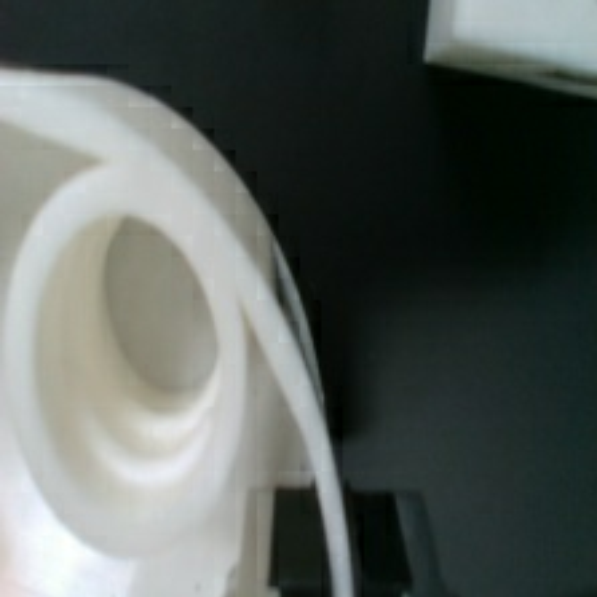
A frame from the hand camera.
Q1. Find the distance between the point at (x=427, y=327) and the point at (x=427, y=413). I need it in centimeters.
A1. 1.2 centimeters

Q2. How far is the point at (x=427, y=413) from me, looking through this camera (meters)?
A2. 0.098 meters

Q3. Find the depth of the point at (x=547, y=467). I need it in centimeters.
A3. 10.3 centimeters

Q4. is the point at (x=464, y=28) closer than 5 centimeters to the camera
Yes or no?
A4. No

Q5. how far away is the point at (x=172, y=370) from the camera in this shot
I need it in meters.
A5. 0.077 meters

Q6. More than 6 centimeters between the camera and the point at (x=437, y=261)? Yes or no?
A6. Yes

